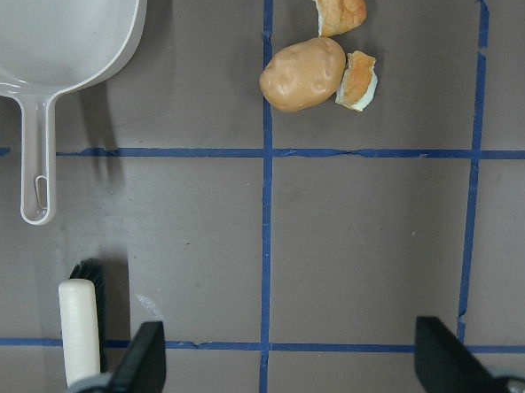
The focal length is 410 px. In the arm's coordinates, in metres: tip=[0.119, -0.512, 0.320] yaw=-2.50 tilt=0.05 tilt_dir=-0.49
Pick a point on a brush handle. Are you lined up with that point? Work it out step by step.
Brush handle: pixel (78, 304)
Going straight down, the gripper lands at: (273, 211)
Gap right in the image: about -0.213 m
Gap up in the image: about -0.092 m
Image right, in the arm's axes = (cos(yaw), sin(yaw)) = (cos(-2.50), sin(-2.50)) = (-0.801, -0.598)
Image up, in the arm's axes = (-sin(yaw), cos(yaw)) = (0.598, -0.801)
Move = gap right * image right + gap up * image up = -0.213 * (-0.801, -0.598) + (-0.092) * (0.598, -0.801) = (0.116, 0.201) m
Target = tip + move = (0.119, -0.512) + (0.116, 0.201) = (0.235, -0.311) m
Length of the move = sqrt(0.116^2 + 0.201^2) = 0.232 m
Lined up (within 0.02 m)? 0.232 >= 0.02, so no
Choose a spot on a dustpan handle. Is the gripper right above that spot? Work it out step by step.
Dustpan handle: pixel (38, 109)
Going straight down, the gripper lands at: (273, 211)
Gap right in the image: about -0.232 m
Gap up in the image: about 0.117 m
Image right, in the arm's axes = (cos(yaw), sin(yaw)) = (cos(-2.50), sin(-2.50)) = (-0.801, -0.598)
Image up, in the arm's axes = (-sin(yaw), cos(yaw)) = (0.598, -0.801)
Move = gap right * image right + gap up * image up = -0.232 * (-0.801, -0.598) + 0.117 * (0.598, -0.801) = (0.256, 0.045) m
Target = tip + move = (0.119, -0.512) + (0.256, 0.045) = (0.375, -0.467) m
Length of the move = sqrt(0.256^2 + 0.045^2) = 0.260 m
Lined up (within 0.02 m)? 0.260 >= 0.02, so no
